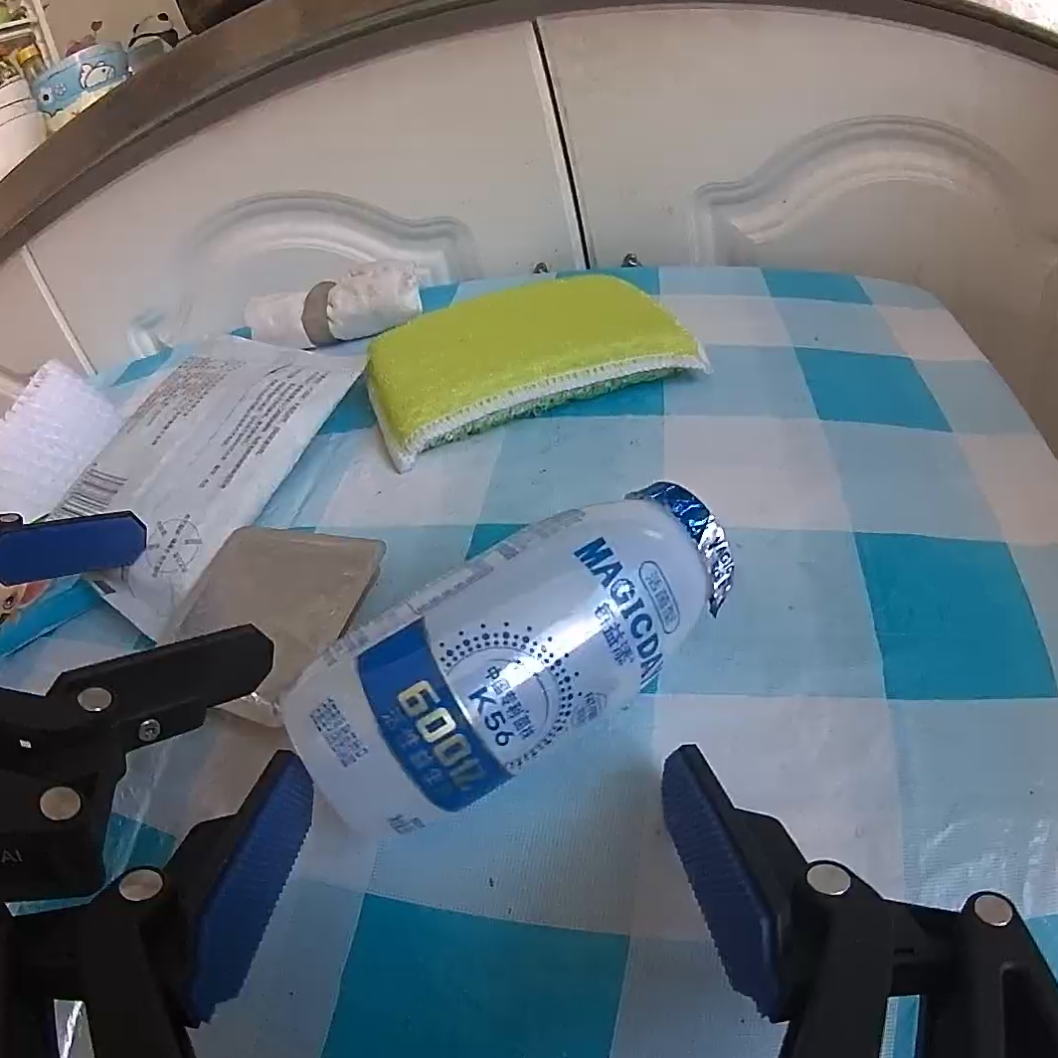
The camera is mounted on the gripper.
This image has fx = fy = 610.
Input: For a 26 mm opening, is the bottle at (509, 650) narrow enough?
a) No b) Yes
Output: a) No
Input: Compute the depth of the bottle at (509, 650) in camera coordinates.
a) 56 mm b) 105 mm c) 29 mm
Output: b) 105 mm
